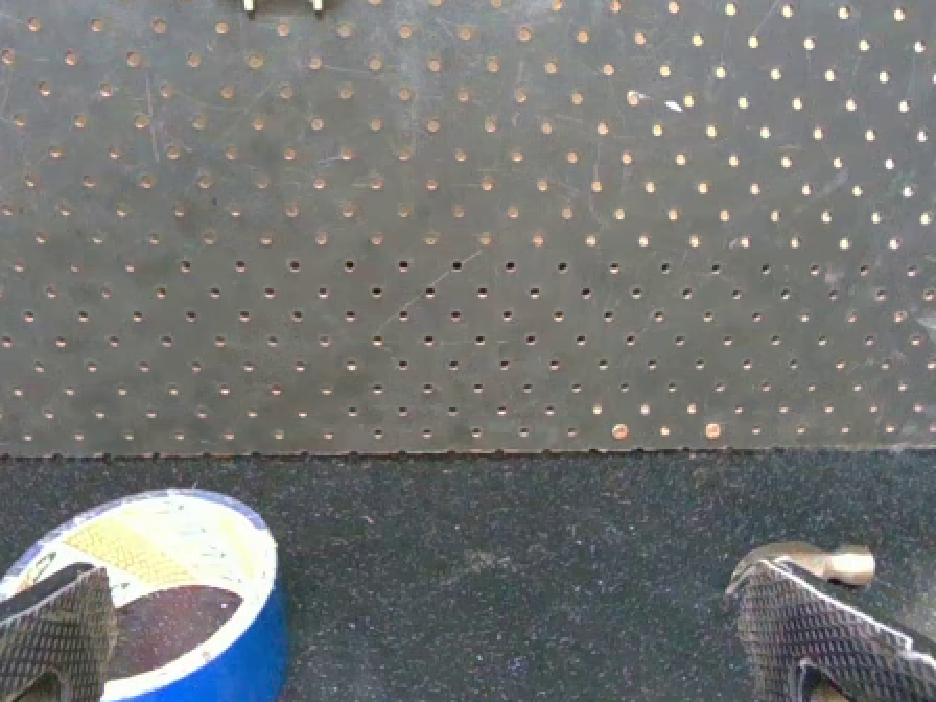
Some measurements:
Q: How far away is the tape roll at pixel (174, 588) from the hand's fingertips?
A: approx. 225 millimetres
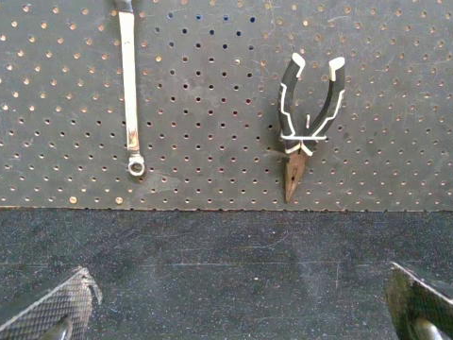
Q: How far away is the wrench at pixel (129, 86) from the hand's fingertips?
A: approx. 250 millimetres
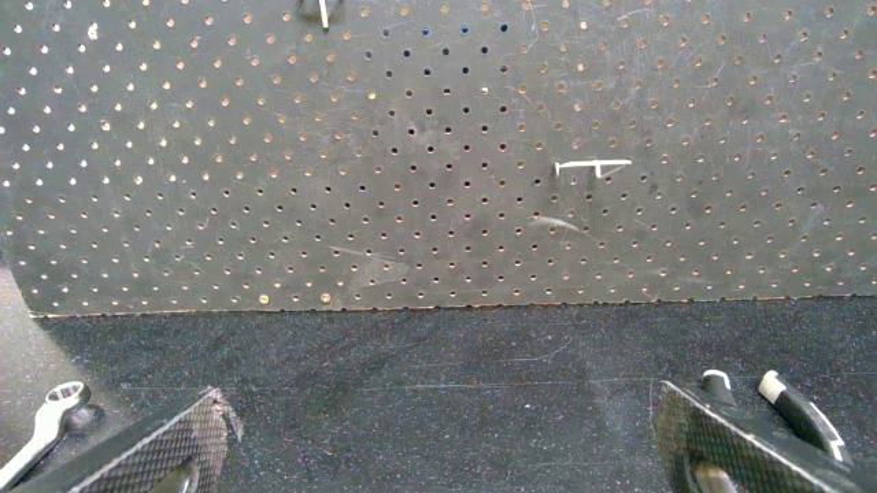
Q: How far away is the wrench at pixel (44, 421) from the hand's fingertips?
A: approx. 321 millimetres
